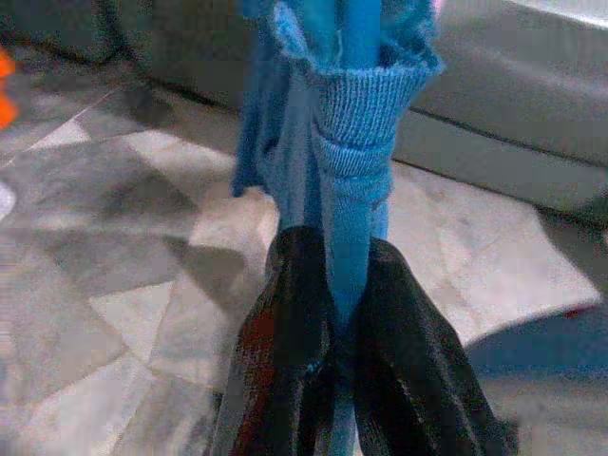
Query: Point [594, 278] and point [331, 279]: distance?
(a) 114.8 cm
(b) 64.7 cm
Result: a
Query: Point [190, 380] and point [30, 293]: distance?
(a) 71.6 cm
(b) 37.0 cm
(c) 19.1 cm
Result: b
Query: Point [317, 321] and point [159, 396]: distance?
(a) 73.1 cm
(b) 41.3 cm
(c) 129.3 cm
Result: a
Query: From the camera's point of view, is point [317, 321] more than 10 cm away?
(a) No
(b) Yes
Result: a
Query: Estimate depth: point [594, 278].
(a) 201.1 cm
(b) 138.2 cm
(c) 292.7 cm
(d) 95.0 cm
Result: d
